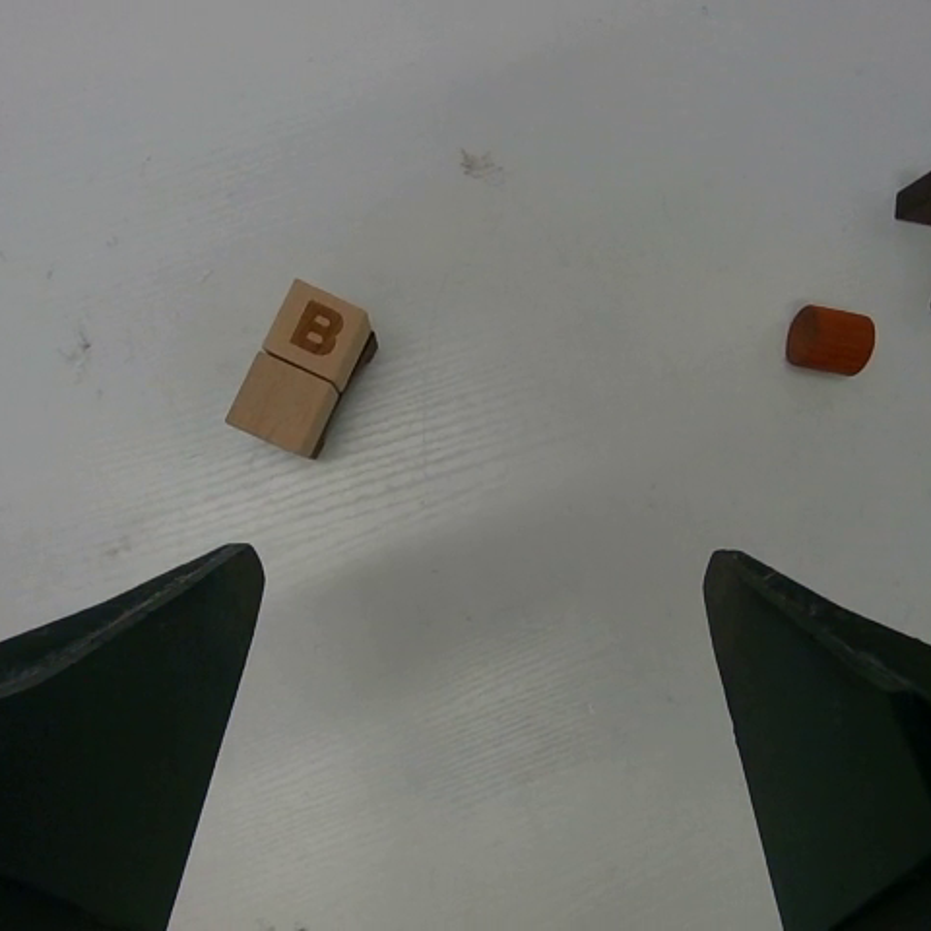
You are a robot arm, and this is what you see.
Q: Ignoring the half of the frame that the reddish-brown rounded block at <831, 340> is in, which half remains to look at, right or left?
A: Left.
Q: If this image were mirrored top-to-bottom, would the reddish-brown rounded block at <831, 340> then be to the left or right of the tan block at <321, 330>?
A: Right.
Q: Suppose the left side of the image were blacked out. Would the tan block at <321, 330> be hidden?
A: Yes.
